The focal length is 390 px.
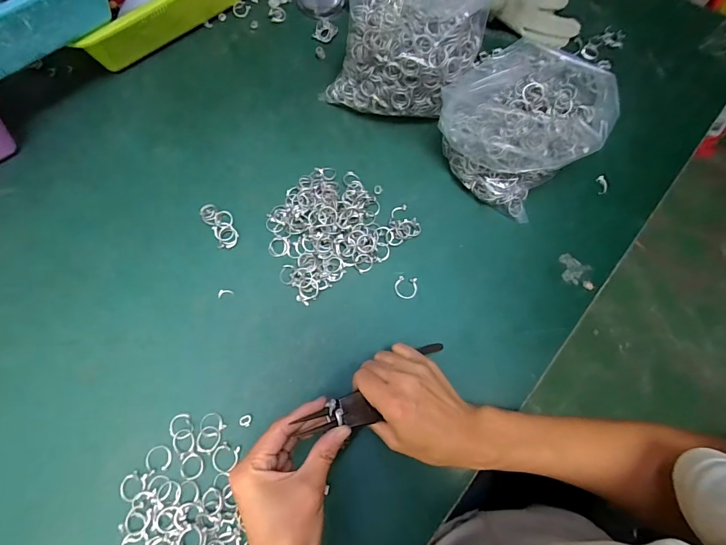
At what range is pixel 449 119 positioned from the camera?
42.6cm

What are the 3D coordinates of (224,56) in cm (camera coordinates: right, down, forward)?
(-18.7, -29.3, 52.9)

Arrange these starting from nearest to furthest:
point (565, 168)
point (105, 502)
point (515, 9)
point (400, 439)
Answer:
point (400, 439), point (105, 502), point (565, 168), point (515, 9)

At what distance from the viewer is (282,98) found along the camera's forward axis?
0.507m

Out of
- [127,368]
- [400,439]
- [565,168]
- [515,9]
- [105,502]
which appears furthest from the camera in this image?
[515,9]

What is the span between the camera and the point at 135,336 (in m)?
0.412

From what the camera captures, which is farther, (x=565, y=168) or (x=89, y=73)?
(x=89, y=73)

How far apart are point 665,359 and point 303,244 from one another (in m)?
1.062

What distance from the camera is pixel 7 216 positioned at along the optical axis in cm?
44.8

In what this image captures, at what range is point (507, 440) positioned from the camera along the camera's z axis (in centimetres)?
31.1

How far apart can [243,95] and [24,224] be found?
297mm

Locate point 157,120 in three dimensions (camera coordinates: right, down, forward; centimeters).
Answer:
(-25.9, -19.2, 49.4)

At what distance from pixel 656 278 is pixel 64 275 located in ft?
4.490

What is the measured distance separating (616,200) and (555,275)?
12.4cm

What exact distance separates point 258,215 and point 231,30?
0.956ft

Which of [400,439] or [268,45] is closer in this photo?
[400,439]

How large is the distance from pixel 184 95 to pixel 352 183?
0.850 feet

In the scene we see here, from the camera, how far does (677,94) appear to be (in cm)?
52.6

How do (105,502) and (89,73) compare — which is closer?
(105,502)

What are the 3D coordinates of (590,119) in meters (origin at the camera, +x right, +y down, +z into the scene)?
(0.232, -0.156, 0.399)

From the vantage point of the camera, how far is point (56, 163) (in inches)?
18.54

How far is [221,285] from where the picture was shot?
42.3cm

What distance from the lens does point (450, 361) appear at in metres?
0.391
